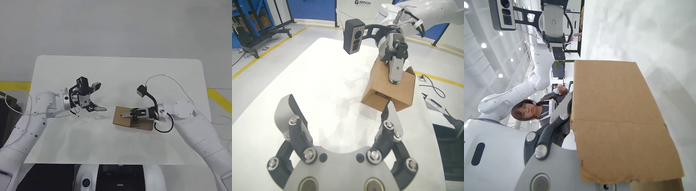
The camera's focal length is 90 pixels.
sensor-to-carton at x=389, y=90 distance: 6.3in
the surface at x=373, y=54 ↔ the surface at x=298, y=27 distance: 123.7in
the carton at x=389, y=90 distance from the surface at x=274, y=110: 12.3in
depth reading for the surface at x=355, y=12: 87.8in
